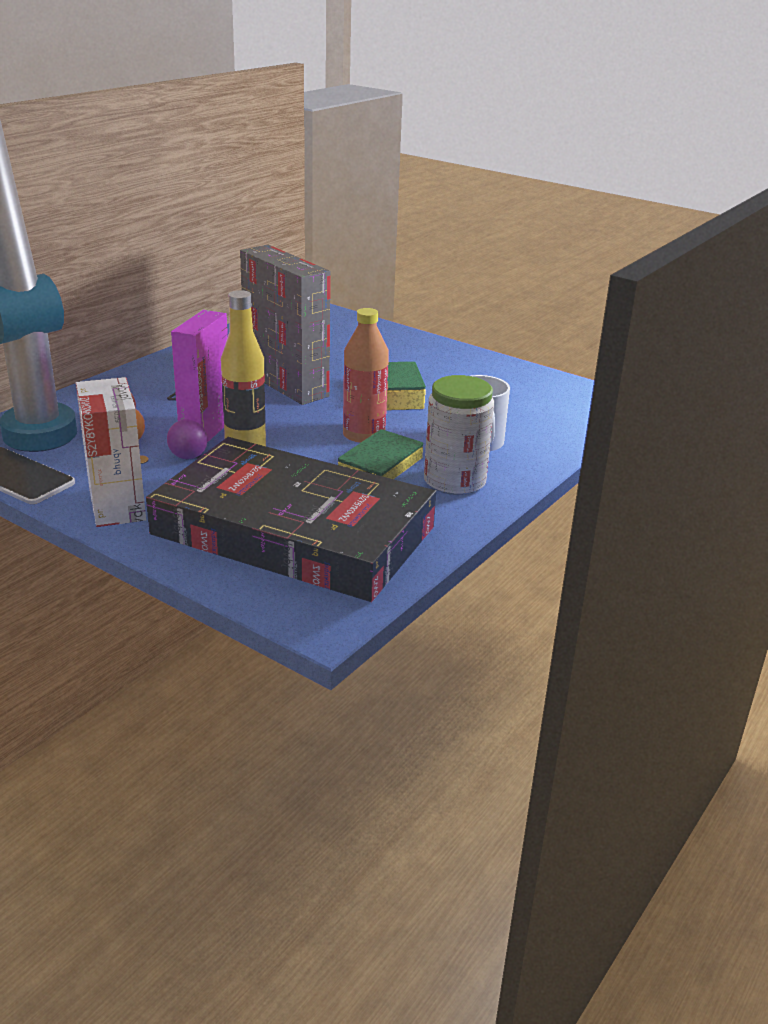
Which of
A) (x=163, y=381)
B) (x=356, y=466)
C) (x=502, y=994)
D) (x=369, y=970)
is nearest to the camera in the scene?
(x=502, y=994)

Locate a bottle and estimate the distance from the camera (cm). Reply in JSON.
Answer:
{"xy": [243, 375], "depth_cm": 141.5}

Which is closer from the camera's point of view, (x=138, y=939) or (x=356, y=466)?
(x=356, y=466)

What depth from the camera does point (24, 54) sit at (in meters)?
4.84

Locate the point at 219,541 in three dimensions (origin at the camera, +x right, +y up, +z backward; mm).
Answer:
(-200, -36, -1242)

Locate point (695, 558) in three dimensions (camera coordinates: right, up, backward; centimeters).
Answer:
(33.5, -5.0, -110.1)

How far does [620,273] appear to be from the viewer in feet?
2.31

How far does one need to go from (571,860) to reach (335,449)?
0.68 metres

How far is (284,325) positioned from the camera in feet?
5.23

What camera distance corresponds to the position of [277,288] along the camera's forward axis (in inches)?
62.12

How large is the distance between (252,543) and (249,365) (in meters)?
0.31

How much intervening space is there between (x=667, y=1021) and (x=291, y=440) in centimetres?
99.7

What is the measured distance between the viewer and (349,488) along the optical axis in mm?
1295

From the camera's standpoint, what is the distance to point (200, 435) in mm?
1437

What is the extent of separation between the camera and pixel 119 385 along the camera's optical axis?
1.29m

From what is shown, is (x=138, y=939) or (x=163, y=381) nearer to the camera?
(x=138, y=939)

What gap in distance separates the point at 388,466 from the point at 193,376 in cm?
30.4

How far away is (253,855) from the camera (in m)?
1.69
